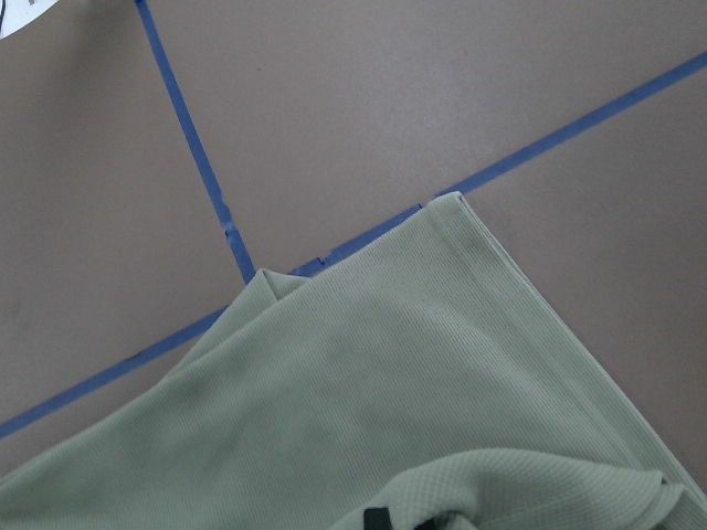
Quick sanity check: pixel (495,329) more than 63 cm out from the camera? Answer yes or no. No
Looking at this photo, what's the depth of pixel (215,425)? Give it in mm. 314 mm
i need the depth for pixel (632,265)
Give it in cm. 29.9 cm
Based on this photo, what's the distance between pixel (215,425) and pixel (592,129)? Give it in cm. 30.8 cm
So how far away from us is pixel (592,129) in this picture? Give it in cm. 33.7 cm
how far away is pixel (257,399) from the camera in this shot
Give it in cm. 31.4 cm
